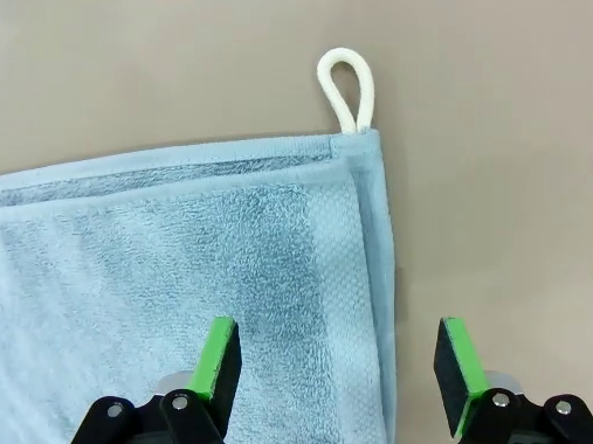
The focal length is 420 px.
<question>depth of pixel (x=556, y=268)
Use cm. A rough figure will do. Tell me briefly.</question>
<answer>16 cm or so.</answer>
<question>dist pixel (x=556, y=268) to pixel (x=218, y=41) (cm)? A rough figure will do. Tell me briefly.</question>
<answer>Around 17 cm.</answer>
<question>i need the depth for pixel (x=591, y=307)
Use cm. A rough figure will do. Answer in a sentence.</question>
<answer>That's 16 cm.</answer>
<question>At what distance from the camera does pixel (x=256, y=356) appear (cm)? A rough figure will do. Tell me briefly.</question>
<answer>18 cm.</answer>
